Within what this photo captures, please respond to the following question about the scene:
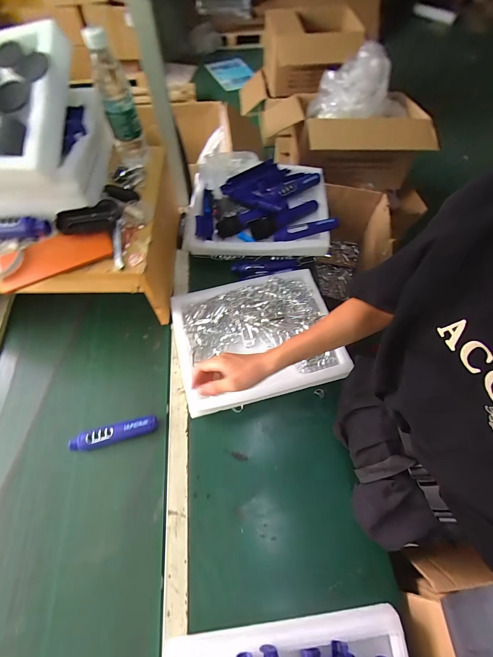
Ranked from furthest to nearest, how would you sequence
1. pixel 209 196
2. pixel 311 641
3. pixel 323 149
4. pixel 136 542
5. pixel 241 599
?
pixel 323 149 → pixel 209 196 → pixel 136 542 → pixel 241 599 → pixel 311 641

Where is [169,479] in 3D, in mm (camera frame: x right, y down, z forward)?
(-146, 289, 565)

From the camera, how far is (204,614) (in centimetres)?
47.8

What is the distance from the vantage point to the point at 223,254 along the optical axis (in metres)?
0.790

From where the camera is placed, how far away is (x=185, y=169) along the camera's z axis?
92.1 cm

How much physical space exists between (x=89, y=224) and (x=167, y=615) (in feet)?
2.261

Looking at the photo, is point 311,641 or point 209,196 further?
point 209,196

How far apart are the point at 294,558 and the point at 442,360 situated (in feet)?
1.413

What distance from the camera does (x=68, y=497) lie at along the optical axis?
55.5 cm

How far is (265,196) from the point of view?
0.797 metres

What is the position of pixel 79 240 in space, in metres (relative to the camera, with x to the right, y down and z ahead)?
(-0.312, -0.163, 0.552)

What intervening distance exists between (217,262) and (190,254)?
7.6 centimetres

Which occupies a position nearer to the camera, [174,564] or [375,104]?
[174,564]

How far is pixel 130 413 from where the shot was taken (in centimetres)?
63.4

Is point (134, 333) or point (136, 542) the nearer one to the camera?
point (136, 542)

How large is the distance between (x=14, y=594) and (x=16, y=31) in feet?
3.159

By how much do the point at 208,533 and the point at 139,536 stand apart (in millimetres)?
130

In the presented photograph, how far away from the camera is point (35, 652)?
0.457 m

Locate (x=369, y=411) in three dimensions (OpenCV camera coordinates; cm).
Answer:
(20.3, 13.9, 49.2)

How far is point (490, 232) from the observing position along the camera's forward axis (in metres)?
0.237

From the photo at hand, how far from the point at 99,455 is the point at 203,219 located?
0.587 m

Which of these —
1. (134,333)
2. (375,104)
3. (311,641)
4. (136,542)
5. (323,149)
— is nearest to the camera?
(311,641)

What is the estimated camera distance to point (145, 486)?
57.9cm
